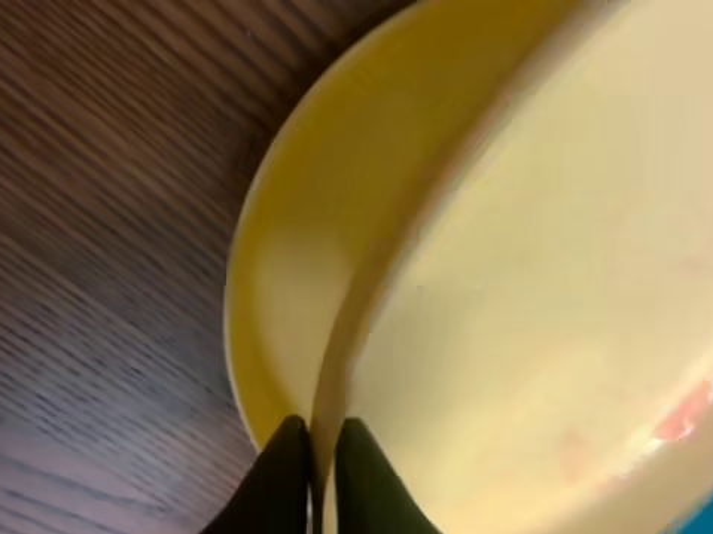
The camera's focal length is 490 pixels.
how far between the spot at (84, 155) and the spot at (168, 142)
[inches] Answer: 1.0
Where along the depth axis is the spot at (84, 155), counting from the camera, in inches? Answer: 5.3
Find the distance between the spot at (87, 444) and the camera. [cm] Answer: 15.4
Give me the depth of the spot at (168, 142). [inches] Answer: 5.5
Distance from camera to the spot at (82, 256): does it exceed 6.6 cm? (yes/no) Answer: yes
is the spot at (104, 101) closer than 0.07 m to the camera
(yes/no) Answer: no
